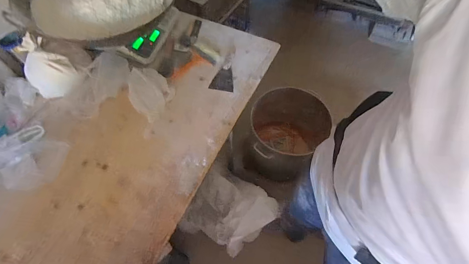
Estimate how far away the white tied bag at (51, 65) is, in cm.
86.2
